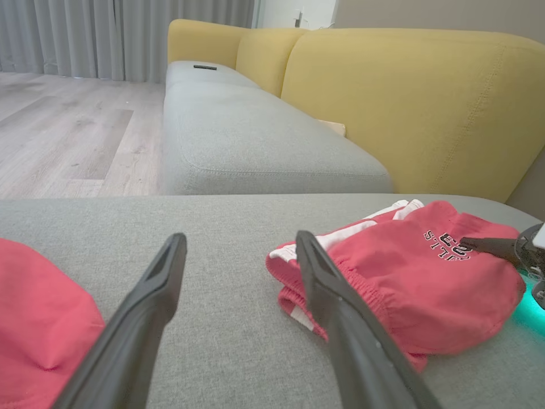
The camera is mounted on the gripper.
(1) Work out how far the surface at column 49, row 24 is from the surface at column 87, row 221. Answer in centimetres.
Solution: Best guess: 361.9 cm.
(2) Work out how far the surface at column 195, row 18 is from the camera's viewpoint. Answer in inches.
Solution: I'd estimate 119.1 in.
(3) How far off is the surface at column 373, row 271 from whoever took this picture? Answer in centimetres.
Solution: The camera is 20.6 cm from the surface at column 373, row 271.
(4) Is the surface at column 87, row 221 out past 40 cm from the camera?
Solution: nope
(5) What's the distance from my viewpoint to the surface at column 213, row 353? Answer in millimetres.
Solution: Roughly 181 mm.
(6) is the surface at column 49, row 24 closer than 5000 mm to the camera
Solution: yep
